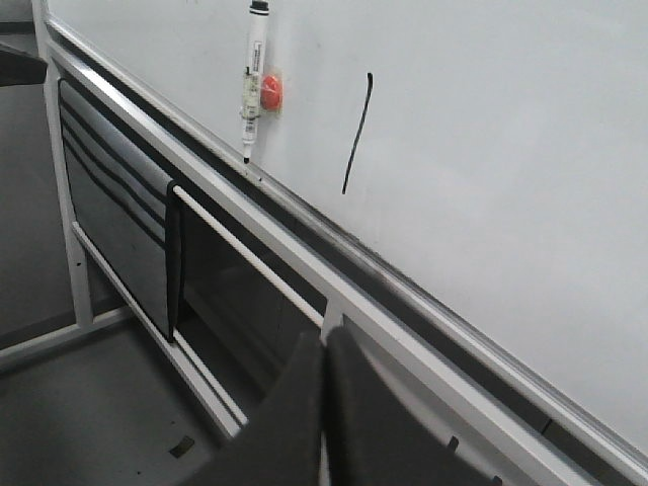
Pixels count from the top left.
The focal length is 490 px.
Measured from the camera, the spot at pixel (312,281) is 45.1 cm away.
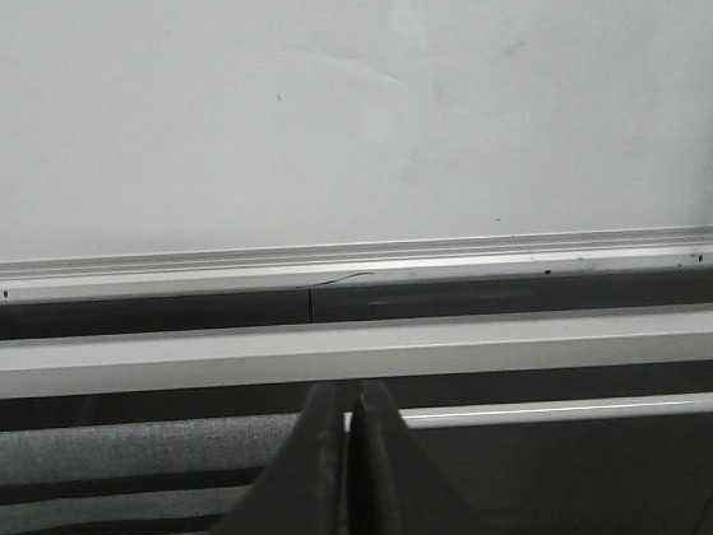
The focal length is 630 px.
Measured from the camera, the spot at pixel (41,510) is 34.3 cm away.
